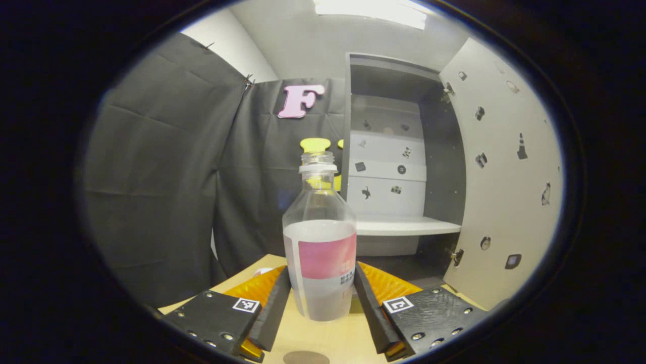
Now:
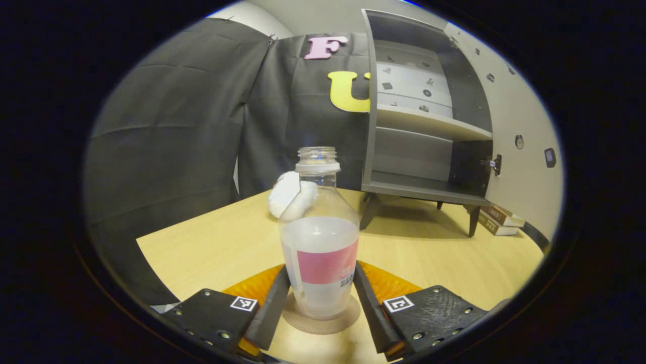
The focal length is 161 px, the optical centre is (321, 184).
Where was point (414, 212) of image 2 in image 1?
hidden
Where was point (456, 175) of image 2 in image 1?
[423, 251]
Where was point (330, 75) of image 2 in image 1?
[302, 142]
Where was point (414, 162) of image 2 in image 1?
[384, 247]
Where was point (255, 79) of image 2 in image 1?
[226, 139]
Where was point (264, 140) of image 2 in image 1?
[237, 213]
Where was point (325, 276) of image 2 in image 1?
moved
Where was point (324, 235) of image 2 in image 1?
moved
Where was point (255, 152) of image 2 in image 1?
[229, 223]
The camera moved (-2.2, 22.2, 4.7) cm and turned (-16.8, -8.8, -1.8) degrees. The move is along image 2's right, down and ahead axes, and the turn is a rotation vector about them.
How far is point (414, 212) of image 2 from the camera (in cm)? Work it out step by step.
In image 1: hidden, so can't triangulate
Estimated depth ≈ 51.9 cm
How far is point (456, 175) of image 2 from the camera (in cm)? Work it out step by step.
In image 1: (423, 251)
Lens distortion: too large to triangulate
Estimated depth ≈ 45.6 cm
